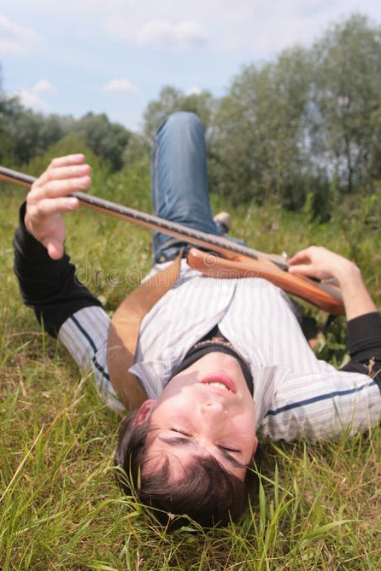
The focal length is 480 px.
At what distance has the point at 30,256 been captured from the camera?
1.86 meters

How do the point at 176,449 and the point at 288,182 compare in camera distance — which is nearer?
the point at 176,449

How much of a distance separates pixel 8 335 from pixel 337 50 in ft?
48.9

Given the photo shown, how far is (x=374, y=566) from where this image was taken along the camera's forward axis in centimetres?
141

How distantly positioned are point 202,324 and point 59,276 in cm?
66

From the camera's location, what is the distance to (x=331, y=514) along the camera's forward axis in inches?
63.2

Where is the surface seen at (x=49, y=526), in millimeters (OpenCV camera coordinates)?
(-396, 672, 1337)

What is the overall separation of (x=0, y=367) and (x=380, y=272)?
2.62 metres

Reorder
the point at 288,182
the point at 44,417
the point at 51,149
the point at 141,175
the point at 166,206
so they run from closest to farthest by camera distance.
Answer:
the point at 44,417 → the point at 166,206 → the point at 141,175 → the point at 288,182 → the point at 51,149

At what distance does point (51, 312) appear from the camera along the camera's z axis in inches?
80.6

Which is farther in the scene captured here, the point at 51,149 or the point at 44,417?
the point at 51,149

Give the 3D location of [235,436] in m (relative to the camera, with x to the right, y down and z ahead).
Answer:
(0.15, 0.50, 1.62)

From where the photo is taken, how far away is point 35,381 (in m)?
2.03

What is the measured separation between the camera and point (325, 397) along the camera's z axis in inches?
73.7

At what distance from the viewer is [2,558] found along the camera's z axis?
1229mm

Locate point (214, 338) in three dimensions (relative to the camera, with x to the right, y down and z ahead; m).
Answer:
(0.11, 0.23, 2.10)

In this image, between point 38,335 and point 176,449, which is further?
point 38,335

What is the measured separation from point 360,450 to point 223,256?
114 cm

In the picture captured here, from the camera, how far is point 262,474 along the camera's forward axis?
1.78 m

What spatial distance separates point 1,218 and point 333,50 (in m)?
13.3

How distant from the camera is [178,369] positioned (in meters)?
1.92

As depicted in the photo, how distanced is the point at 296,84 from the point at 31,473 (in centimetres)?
1517

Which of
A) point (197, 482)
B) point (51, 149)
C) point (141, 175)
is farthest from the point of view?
point (51, 149)
